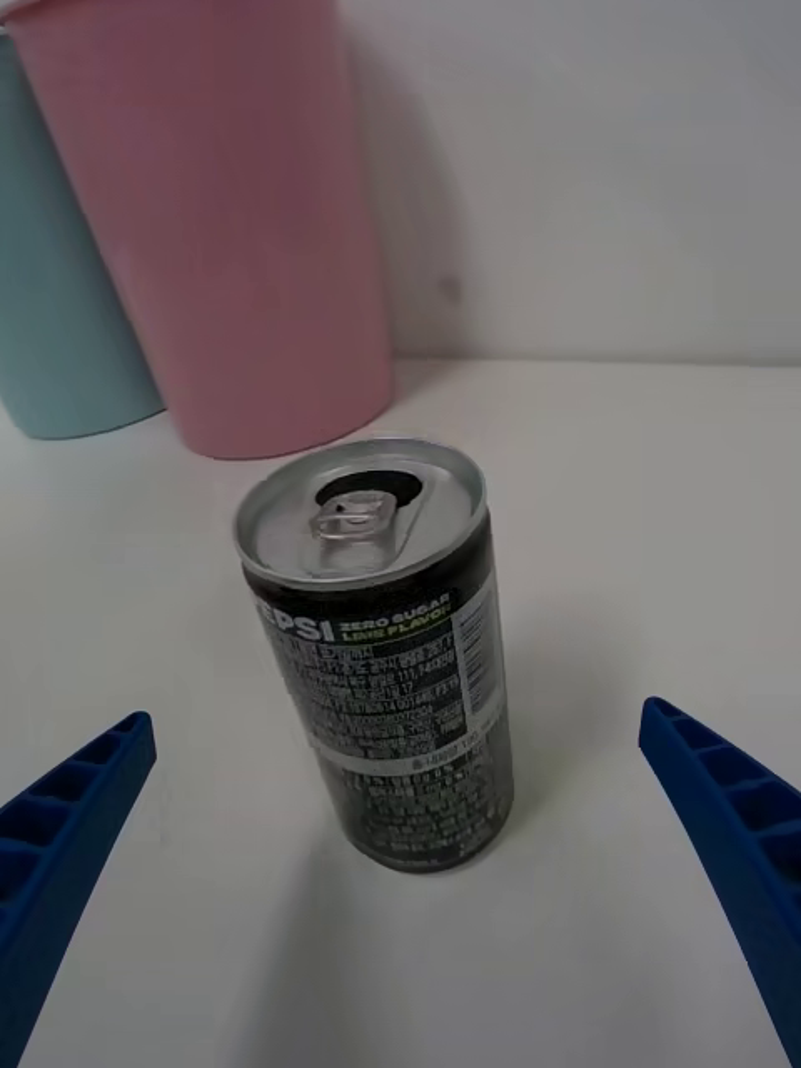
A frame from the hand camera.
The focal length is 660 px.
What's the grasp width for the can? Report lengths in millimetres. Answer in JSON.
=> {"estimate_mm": 49}
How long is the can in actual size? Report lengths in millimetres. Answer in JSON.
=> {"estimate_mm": 113}
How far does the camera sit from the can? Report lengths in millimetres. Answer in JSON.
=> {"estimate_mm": 124}
